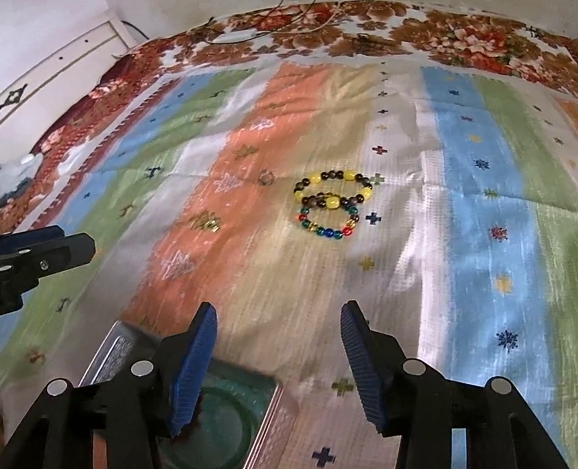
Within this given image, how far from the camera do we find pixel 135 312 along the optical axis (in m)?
0.28

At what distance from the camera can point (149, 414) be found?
60mm

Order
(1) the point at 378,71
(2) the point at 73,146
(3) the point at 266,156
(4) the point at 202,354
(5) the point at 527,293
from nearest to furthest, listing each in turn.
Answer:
1. (4) the point at 202,354
2. (5) the point at 527,293
3. (3) the point at 266,156
4. (1) the point at 378,71
5. (2) the point at 73,146

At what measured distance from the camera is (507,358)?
19.0cm

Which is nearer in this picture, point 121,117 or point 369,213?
point 369,213

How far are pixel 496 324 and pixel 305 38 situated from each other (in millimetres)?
819

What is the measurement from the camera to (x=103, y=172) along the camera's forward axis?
1.586 ft

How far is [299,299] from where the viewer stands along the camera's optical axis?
266mm

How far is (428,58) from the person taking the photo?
567 millimetres

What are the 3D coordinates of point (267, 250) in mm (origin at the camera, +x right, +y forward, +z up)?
(-22, 308, -16)

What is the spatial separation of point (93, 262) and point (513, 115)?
0.70m

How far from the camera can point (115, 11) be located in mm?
901

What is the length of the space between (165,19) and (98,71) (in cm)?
34.7

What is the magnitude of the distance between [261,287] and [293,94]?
1.296 ft

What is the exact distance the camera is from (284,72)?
591 mm

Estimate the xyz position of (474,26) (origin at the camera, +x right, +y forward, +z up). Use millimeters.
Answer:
(546, 604, 608)

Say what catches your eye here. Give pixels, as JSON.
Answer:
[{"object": "yellow-and-dark bead bracelet", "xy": [331, 189]}, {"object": "small ring", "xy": [265, 177]}, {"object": "green bangle", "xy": [211, 437]}, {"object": "multicoloured bead bracelet", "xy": [329, 224]}]

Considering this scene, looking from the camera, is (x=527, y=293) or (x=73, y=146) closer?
(x=527, y=293)
